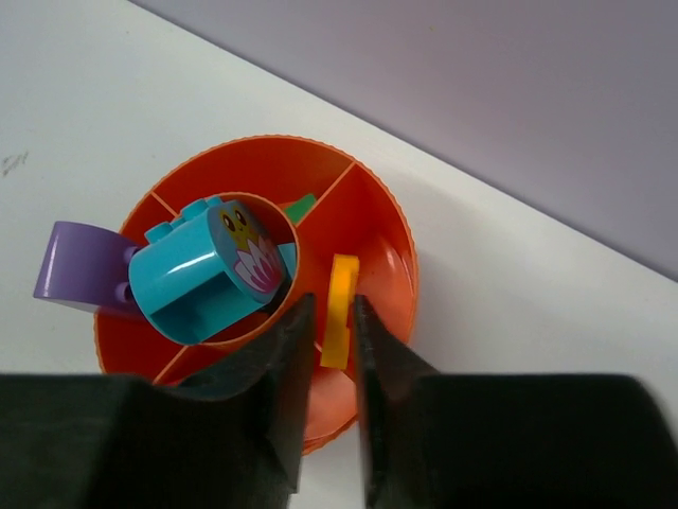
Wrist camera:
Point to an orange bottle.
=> Orange bottle not found
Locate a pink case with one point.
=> Not in this picture
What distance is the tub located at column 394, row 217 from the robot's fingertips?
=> 6.2cm
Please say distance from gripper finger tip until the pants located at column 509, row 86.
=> Not in the image
